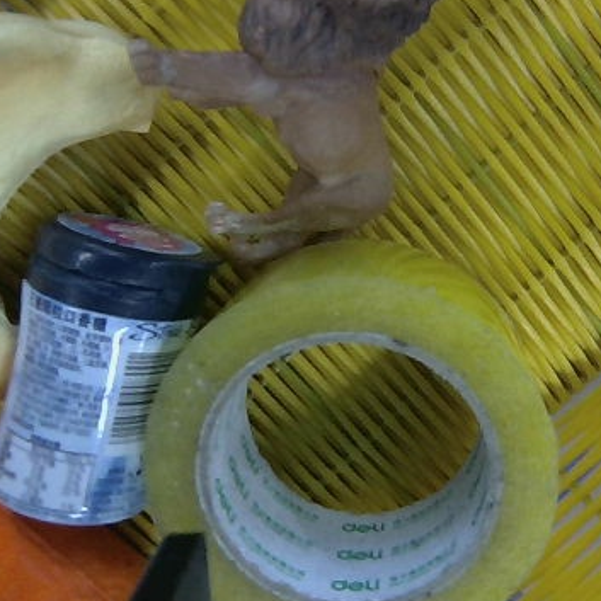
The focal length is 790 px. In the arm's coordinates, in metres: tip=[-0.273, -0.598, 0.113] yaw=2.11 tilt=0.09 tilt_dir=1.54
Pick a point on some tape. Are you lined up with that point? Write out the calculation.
Tape: pixel (349, 448)
Going straight down, the gripper lands at: (399, 391)
Gap right in the picture ≈ -0.017 m
Gap up in the picture ≈ -0.019 m
Picture right, in the arm's axes = (cos(yaw), sin(yaw)) = (cos(2.11), sin(2.11)) = (-0.513, 0.858)
Picture up, in the arm's axes = (-sin(yaw), cos(yaw)) = (-0.858, -0.513)
Move = gap right × picture right + gap up × picture up = -0.017 × (-0.513, 0.858) + (-0.019) × (-0.858, -0.513) = (0.025, -0.005) m
New position = tip + move = (-0.273, -0.598) + (0.025, -0.005) = (-0.248, -0.603) m
Distance to move = √(0.025² + (-0.005)²) = 0.025 m
Lined up (within 0.02 m)? 0.025 ≥ 0.02, so no
